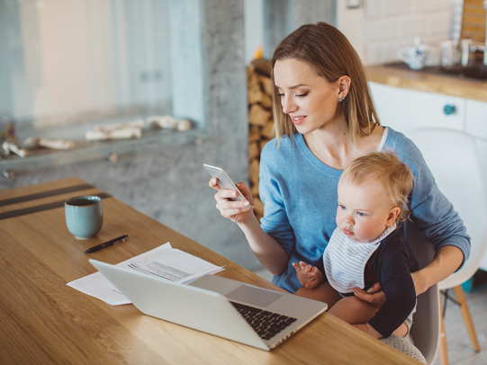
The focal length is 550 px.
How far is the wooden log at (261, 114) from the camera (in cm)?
303.7
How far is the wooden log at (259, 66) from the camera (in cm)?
305.8
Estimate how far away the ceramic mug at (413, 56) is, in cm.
310.9
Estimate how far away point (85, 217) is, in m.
1.441
